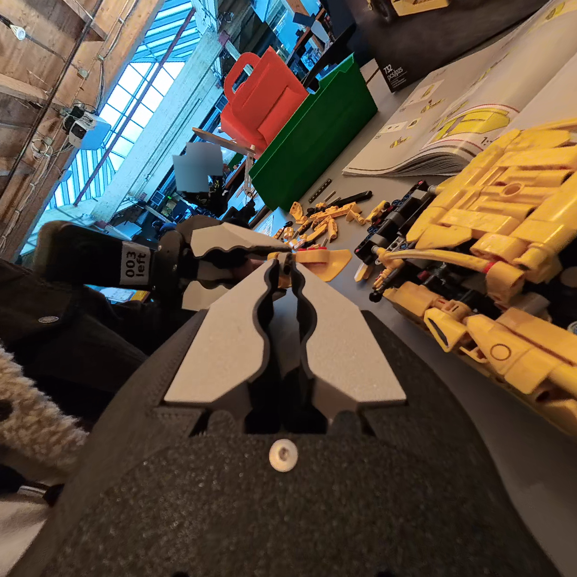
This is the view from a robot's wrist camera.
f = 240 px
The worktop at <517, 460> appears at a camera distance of 0.10 meters.
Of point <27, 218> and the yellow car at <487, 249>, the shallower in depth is the yellow car at <487, 249>.
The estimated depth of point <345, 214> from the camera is 0.34 meters.
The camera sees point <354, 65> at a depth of 0.42 meters.
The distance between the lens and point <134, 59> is 4.98 meters.
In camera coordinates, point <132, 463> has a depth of 0.05 meters.
